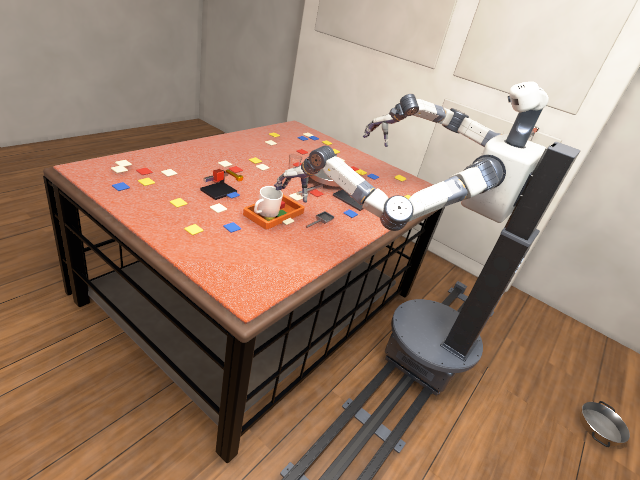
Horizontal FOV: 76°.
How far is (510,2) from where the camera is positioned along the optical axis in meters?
2.284

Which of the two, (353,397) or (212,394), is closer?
(212,394)

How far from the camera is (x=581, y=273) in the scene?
8.767 feet

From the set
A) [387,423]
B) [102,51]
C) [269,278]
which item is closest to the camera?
[269,278]

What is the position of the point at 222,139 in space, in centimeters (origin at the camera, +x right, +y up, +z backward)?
(-52.8, 54.5, -223.3)

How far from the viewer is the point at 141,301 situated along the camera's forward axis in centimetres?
204.9

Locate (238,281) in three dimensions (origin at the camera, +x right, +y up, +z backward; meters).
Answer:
(-0.259, -0.132, -1.308)

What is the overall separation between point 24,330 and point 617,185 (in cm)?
321.0

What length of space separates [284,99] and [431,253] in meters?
1.886

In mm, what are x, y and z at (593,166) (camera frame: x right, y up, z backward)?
(1618, 435, -2437)

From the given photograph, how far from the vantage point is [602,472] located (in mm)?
1860

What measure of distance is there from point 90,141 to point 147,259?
279.1 cm

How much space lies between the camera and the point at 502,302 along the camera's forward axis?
2790 mm

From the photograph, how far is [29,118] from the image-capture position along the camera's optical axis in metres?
3.254

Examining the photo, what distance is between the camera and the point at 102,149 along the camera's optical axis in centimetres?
349.4

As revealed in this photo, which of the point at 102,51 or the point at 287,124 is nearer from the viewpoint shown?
the point at 287,124

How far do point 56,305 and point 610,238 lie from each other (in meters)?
3.126

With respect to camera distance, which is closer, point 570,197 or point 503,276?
point 503,276

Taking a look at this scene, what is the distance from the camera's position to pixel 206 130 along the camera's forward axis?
4.291 metres

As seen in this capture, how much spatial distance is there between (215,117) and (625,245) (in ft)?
12.268

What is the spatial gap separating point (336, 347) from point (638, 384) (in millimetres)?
1804

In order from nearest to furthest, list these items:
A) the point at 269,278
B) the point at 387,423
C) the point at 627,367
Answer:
the point at 269,278, the point at 387,423, the point at 627,367

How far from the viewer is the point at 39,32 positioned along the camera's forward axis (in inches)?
119.61
